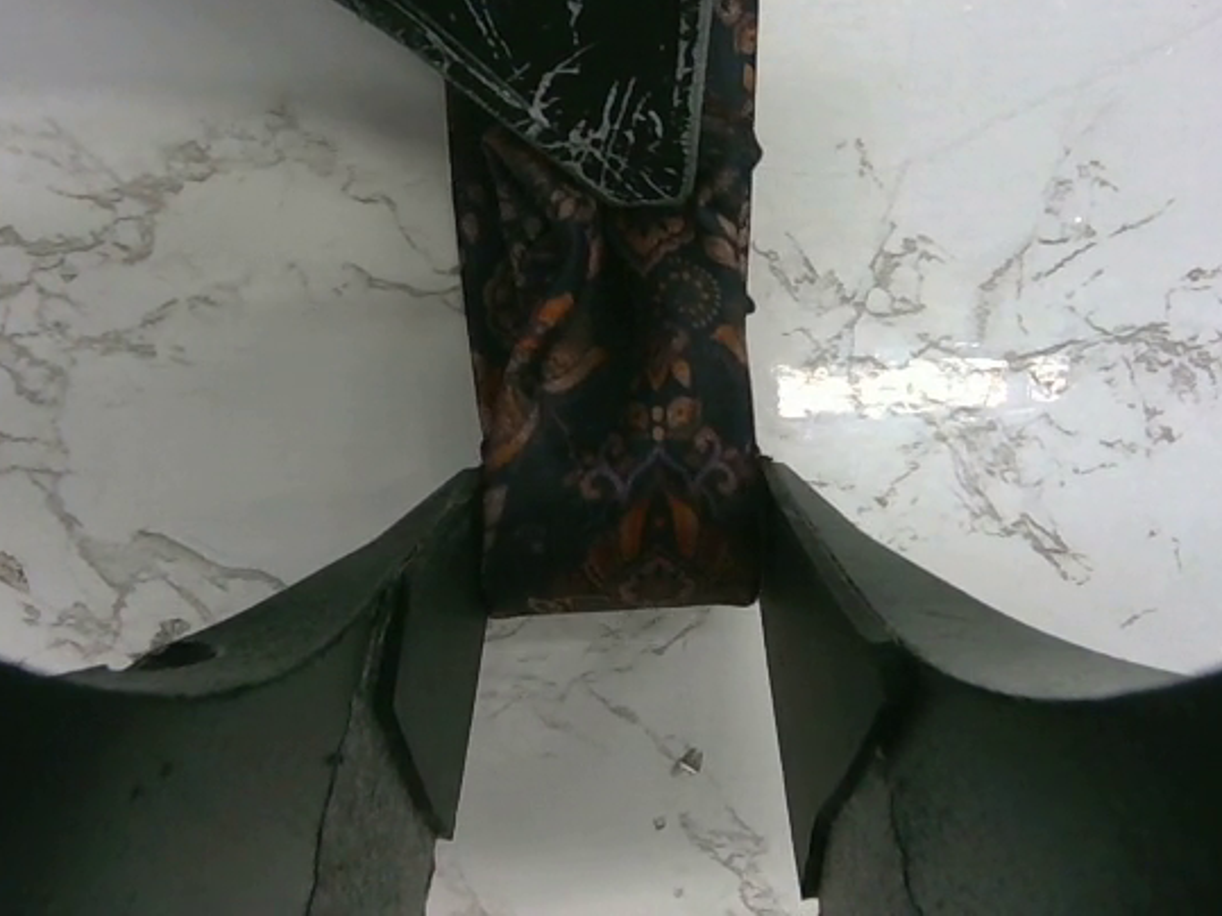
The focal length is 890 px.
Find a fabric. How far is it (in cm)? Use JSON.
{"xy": [606, 314], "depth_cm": 12.3}
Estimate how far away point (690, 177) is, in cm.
12.0
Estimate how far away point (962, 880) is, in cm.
6.3
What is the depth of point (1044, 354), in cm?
15.3
